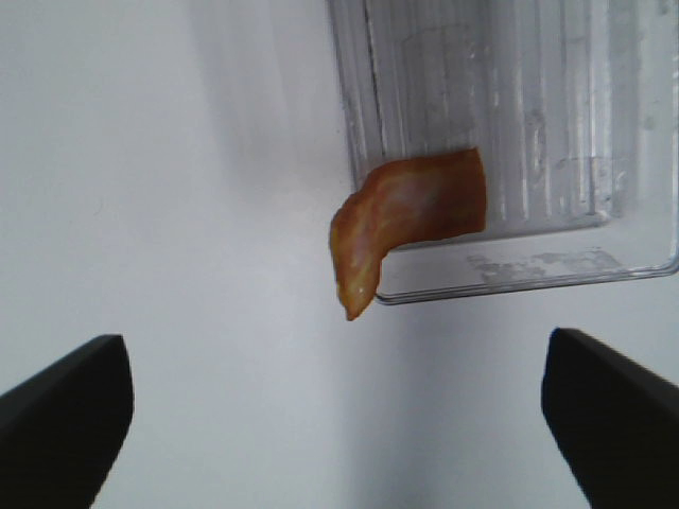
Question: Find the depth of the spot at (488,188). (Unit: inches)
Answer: The spot at (488,188) sits about 10.3 in away.

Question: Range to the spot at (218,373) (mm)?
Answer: The camera is 289 mm from the spot at (218,373).

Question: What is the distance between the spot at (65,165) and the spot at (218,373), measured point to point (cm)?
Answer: Close to 13.3 cm.

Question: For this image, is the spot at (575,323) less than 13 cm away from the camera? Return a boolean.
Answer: False

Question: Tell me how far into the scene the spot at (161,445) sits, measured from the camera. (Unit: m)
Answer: About 0.301 m.

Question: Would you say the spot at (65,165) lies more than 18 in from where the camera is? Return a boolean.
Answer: False

